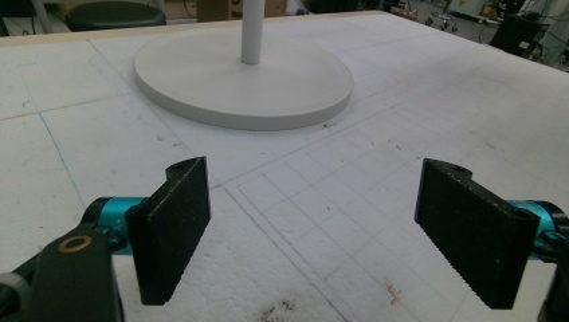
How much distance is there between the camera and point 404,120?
0.270 meters

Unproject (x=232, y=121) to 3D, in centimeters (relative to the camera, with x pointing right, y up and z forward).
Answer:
(-3.8, 2.9, 21.5)

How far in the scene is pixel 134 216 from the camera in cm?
6.5

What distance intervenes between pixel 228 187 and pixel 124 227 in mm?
98

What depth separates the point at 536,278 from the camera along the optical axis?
0.484 ft

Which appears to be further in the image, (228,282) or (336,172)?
(336,172)

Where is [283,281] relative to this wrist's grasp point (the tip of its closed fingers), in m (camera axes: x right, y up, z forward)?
(-0.010, -0.046, 0.016)

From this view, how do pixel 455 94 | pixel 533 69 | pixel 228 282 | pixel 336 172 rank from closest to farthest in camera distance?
pixel 228 282 < pixel 336 172 < pixel 455 94 < pixel 533 69

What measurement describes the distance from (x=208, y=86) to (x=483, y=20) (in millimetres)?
3867

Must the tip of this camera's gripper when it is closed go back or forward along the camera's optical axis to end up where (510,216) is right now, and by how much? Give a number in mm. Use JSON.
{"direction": "back", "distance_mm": 50}

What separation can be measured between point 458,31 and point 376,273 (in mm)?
3716

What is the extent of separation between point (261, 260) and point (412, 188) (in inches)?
4.58

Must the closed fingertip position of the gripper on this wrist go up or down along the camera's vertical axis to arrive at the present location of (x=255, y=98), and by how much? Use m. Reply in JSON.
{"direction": "up", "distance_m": 0.058}

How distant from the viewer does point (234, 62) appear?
0.939ft

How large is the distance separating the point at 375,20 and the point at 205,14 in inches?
51.98

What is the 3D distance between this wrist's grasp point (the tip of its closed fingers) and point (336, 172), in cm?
8.6

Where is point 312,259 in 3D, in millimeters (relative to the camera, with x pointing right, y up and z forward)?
(13, -47, 140)

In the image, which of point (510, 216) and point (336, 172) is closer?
point (510, 216)

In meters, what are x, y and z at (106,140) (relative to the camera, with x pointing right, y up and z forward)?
(-0.114, 0.014, 0.186)

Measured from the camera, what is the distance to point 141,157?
17.9 centimetres

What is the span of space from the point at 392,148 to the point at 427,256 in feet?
0.323

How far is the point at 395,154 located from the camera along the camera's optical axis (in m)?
0.223

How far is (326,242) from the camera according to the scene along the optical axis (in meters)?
0.150

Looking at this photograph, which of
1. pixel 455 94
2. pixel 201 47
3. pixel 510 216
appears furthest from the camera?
pixel 455 94

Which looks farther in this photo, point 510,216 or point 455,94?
point 455,94

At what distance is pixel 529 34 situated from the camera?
2044 mm

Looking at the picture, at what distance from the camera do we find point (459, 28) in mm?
3092
